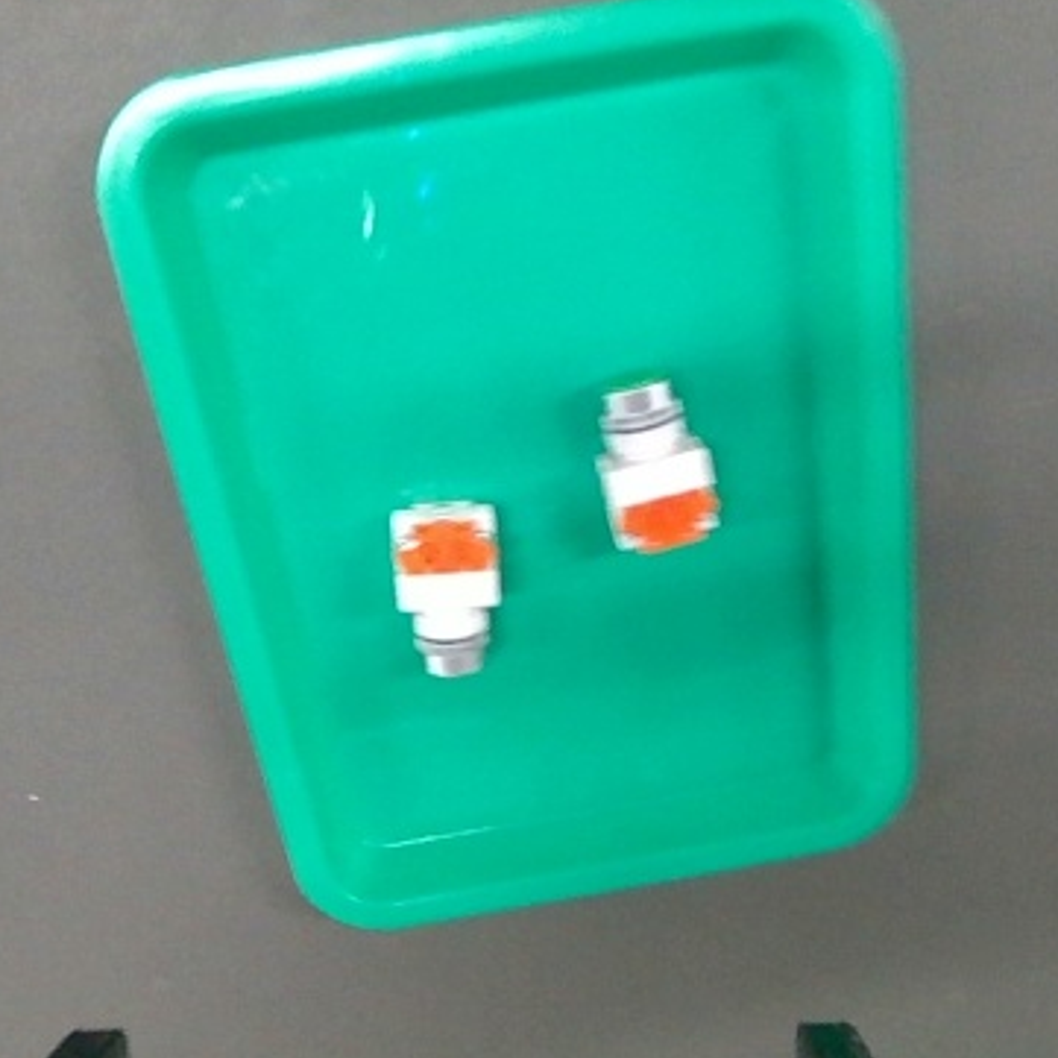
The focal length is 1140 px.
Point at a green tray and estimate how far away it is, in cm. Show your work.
Pixel: (397, 256)
Opposite edges: (480, 27), (629, 887)
Apparent size = √((629 - 480)² + (887 - 27)²) = 873 px
Physical size ≈ 33.3 cm
Depth = focal length · physical size / apparent size = 1140 · 33.3 / 873 = 43.5 cm
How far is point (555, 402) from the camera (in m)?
0.43
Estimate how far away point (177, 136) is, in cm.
36.3
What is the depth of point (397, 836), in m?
0.50
